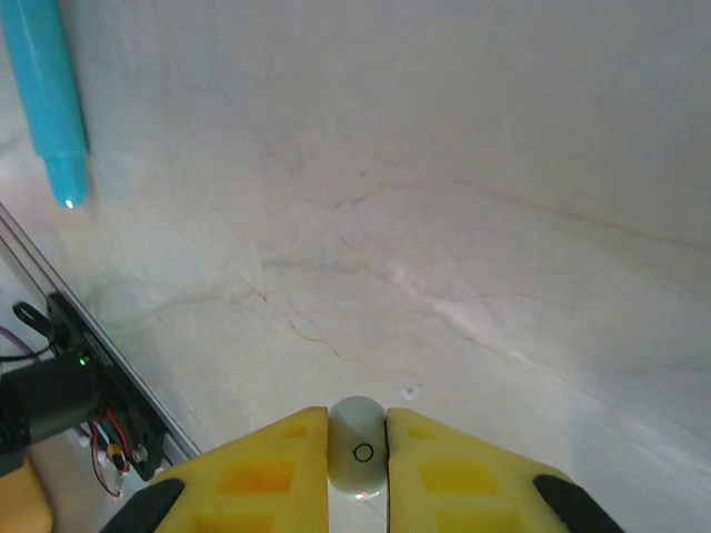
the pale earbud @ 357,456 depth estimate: 0.086 meters
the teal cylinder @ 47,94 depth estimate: 0.285 meters
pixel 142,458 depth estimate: 0.341 meters
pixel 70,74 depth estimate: 0.293 meters
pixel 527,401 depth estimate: 0.147 meters
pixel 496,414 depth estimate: 0.156 meters
